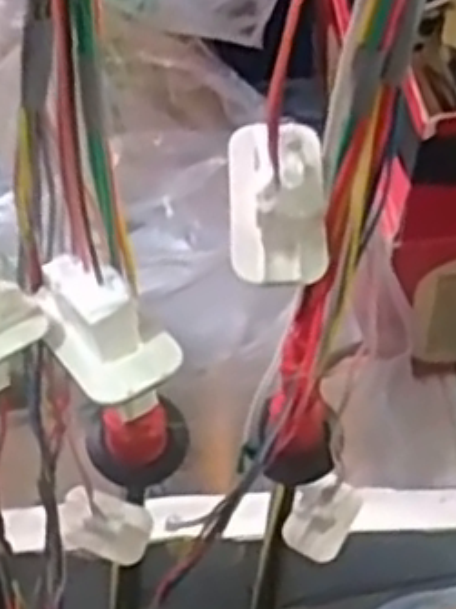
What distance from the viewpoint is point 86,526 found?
373mm

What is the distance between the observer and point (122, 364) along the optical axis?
8.85 inches

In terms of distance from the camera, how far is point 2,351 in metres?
0.221

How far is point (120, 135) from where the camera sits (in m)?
0.623

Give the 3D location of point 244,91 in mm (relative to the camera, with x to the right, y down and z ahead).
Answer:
(9, -119, 637)

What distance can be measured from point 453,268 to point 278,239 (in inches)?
13.69

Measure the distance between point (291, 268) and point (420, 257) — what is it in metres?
0.331

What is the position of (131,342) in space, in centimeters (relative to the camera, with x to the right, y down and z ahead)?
(-2.0, 0.8, 22.6)

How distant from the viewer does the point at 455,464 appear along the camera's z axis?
64.9 cm

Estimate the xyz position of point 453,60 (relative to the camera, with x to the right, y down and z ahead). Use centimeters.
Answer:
(14.7, -15.8, 74.0)

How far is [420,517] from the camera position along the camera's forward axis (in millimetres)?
487

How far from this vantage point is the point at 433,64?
2.395 ft

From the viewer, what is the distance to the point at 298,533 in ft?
1.262

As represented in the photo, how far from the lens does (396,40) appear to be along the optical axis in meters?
0.213
